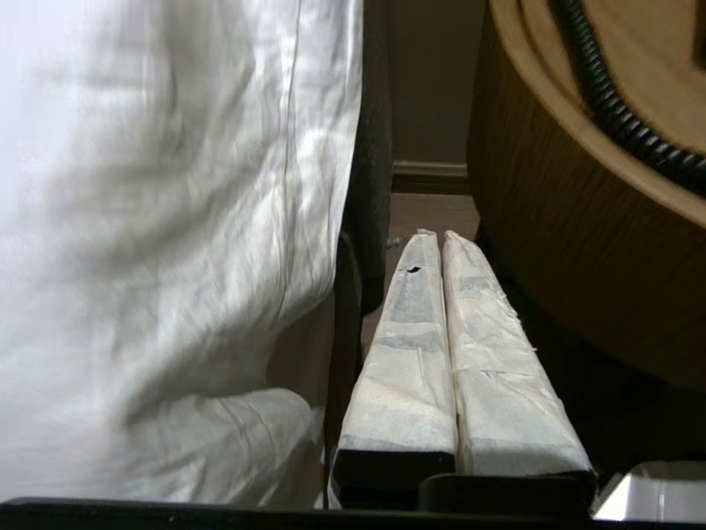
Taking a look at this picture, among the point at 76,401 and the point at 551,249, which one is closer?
the point at 76,401

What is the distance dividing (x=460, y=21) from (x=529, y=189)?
47.3 cm

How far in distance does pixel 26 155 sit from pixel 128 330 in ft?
0.22

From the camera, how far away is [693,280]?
0.743ft

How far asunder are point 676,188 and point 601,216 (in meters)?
0.04

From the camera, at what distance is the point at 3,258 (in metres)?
0.16

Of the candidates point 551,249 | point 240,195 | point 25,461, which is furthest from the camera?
point 551,249

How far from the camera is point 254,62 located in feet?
0.80

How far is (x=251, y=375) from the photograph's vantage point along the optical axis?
0.25 m

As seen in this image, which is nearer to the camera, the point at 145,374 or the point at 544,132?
the point at 145,374

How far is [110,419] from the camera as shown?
0.17 metres

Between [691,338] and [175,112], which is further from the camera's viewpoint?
[691,338]

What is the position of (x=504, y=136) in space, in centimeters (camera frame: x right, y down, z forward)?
(9.7, -8.1, 29.7)

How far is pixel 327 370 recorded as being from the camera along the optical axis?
0.44m

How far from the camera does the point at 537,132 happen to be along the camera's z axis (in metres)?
0.25

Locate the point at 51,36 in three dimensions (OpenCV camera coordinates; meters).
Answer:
(-0.105, -0.080, 0.178)

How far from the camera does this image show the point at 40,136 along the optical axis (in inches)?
6.76

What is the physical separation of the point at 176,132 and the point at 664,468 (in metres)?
0.59

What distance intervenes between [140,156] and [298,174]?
7.9 cm

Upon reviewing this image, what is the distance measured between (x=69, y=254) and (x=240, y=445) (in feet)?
0.35

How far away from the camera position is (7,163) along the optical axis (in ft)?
0.55

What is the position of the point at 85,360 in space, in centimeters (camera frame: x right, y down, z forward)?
(-8.9, 3.2, 16.8)

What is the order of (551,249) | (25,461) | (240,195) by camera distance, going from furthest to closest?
(551,249) → (240,195) → (25,461)
